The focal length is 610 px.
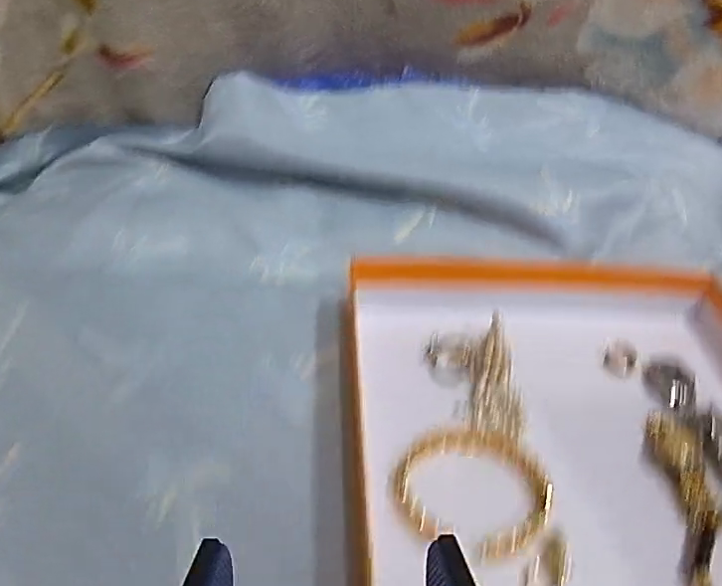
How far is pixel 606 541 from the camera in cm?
20.3

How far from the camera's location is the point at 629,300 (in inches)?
12.21

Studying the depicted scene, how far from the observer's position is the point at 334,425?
0.248m

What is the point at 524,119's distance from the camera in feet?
1.302

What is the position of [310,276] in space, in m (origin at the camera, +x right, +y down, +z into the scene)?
(-0.027, -0.009, 0.336)

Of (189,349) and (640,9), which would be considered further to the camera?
(640,9)

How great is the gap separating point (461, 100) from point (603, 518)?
29.1cm

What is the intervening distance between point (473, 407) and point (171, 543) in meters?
0.137

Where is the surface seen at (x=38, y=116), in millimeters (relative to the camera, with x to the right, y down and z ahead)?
(-247, -147, 419)

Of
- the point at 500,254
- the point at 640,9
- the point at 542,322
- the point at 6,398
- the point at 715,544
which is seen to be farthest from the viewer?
the point at 640,9

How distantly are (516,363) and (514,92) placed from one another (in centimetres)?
22.5

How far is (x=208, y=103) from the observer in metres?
0.386

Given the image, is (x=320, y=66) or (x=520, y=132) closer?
(x=520, y=132)

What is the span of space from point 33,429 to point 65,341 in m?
0.050

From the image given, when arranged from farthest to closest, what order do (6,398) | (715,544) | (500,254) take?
1. (500,254)
2. (6,398)
3. (715,544)

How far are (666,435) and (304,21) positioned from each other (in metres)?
0.342

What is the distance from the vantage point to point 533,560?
19.6 centimetres

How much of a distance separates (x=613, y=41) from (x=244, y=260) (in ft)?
1.027

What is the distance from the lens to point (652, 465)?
0.768ft

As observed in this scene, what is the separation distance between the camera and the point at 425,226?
361mm

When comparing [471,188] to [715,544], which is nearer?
[715,544]

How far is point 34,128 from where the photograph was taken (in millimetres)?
424

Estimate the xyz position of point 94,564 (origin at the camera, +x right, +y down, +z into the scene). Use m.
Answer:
(-0.094, 0.093, 0.185)
